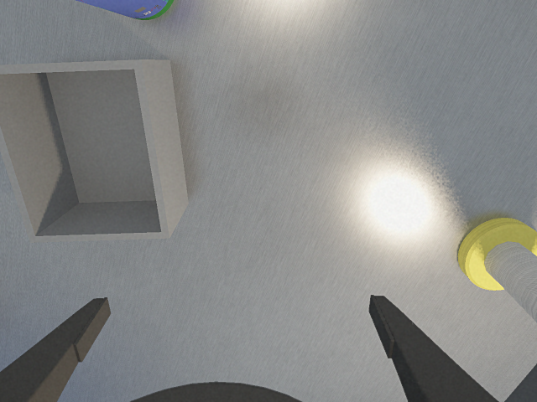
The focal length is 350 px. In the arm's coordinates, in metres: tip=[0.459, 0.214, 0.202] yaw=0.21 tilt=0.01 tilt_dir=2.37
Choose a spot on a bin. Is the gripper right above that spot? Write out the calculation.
Bin: at (93, 149)
Spot straight below the gripper: (257, 146)
Gap right in the picture ≈ -0.175 m
Gap up in the picture ≈ -0.002 m
Picture right, in the arm's axes = (cos(yaw), sin(yaw)) = (cos(0.21), sin(0.21)) = (0.978, 0.208)
Picture up, in the arm's axes = (-sin(yaw), cos(yaw)) = (-0.208, 0.978)
Move = gap right · picture right + gap up · picture up = -0.175 · (0.978, 0.208) + (-0.002) · (-0.208, 0.978) = (-0.171, -0.038) m
Target = tip + move = (0.459, 0.214) + (-0.171, -0.038) = (0.288, 0.176) m
Distance to move = √((-0.171)² + (-0.038)²) = 0.175 m
Lined up (within 0.02 m)? 0.175 ≥ 0.02, so no
